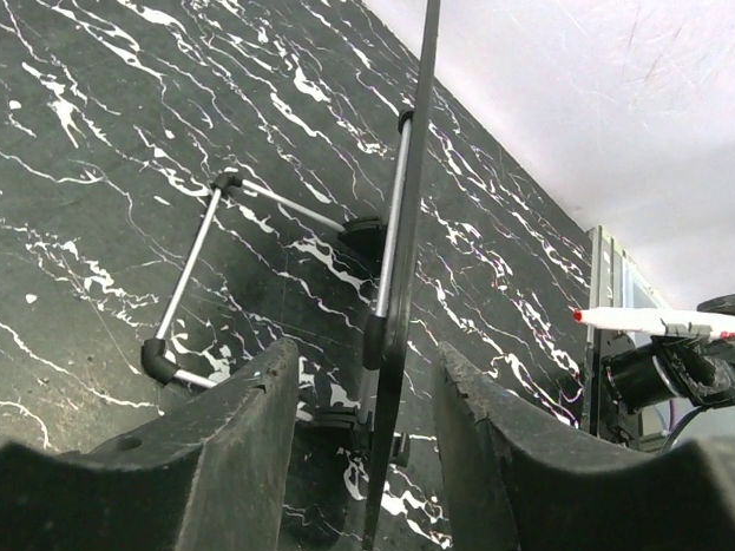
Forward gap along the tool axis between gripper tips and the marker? 1.2 inches
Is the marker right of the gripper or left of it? right
